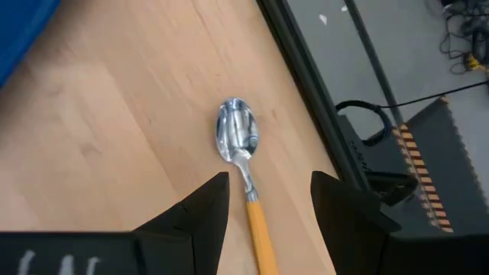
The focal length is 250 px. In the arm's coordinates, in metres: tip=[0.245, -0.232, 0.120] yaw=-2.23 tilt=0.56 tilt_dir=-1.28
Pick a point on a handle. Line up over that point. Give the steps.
Handle: pixel (263, 248)
Going straight down, the gripper lands at: (210, 170)
Error right in the picture ≈ 0.052 m
Error up in the picture ≈ -0.074 m
Picture right, in the arm's axes = (cos(yaw), sin(yaw)) = (cos(-2.23), sin(-2.23)) = (-0.612, -0.790)
Picture up, in the arm's axes = (-sin(yaw), cos(yaw)) = (0.790, -0.612)
Move = error right · picture right + error up · picture up = 0.052 · (-0.612, -0.790) + (-0.074) · (0.790, -0.612) = (-0.090, 0.004) m
Target = tip + move = (0.245, -0.232) + (-0.090, 0.004) = (0.155, -0.228) m
Length of the move = √((-0.090)² + 0.004²) = 0.090 m
Lined up to begin with (within 0.02 m)? 0.090 ≥ 0.02, so no
